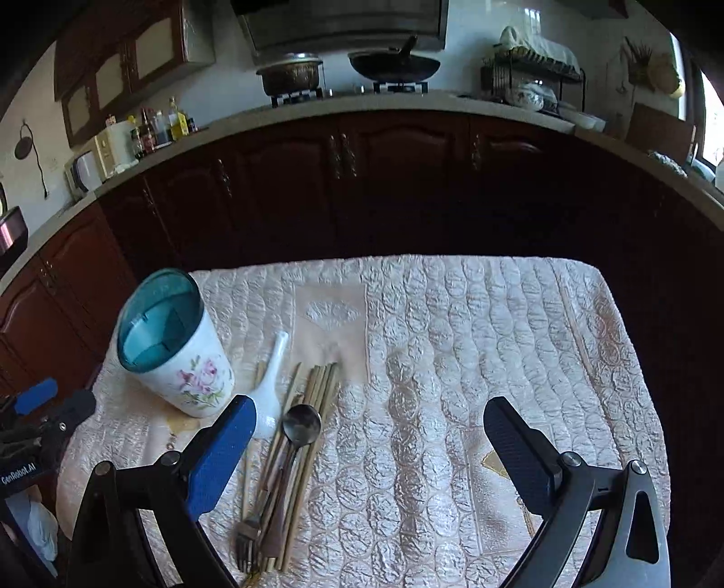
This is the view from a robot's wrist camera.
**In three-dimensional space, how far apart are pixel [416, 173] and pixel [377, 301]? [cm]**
Approximately 63 cm

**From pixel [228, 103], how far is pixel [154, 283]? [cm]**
Approximately 136 cm

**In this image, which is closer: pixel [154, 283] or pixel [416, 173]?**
Pixel [154, 283]

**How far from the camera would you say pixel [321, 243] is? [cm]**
Approximately 100 cm

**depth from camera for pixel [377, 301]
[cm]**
Approximately 36 cm

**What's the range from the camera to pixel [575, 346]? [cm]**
Approximately 29 cm

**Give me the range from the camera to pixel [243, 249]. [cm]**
Approximately 102 cm

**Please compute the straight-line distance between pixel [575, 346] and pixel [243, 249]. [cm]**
Approximately 110 cm

